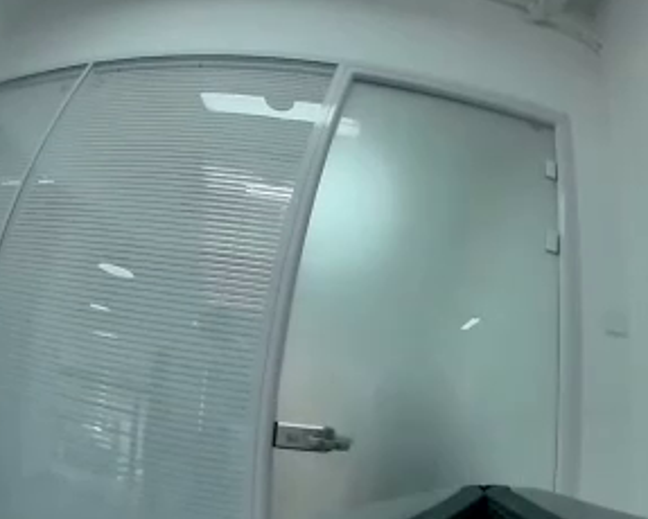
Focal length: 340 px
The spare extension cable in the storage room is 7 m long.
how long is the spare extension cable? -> The spare extension cable is 7 m long.
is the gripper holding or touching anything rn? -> No, it doesn't appear to be holding or touching anything.
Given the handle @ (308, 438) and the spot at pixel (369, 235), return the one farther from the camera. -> spot at pixel (369, 235)
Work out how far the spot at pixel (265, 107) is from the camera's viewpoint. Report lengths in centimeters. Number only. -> 126.6
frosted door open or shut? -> The frosted door looks shut.
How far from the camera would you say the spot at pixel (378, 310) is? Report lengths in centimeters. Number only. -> 98.6
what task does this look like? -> Possibly approaching a door to open it
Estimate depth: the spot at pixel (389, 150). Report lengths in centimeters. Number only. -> 117.6
